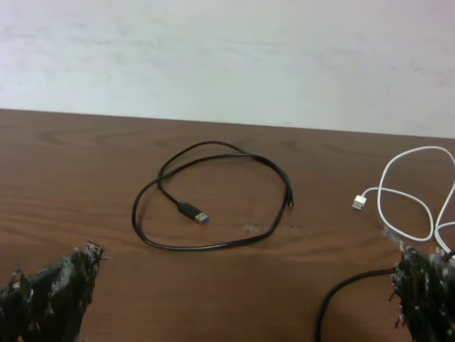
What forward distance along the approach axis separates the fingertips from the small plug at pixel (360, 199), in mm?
Around 289 mm forward.
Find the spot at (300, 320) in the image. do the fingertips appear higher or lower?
In the image, the fingertips appear higher than the spot at (300, 320).
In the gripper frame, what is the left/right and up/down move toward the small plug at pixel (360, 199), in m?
The alignment correction needed for the small plug at pixel (360, 199) in the end effector's frame is 0.164 m to the right and 0.137 m down.
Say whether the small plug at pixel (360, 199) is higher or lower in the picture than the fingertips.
In the picture, the small plug at pixel (360, 199) appears higher than the fingertips.
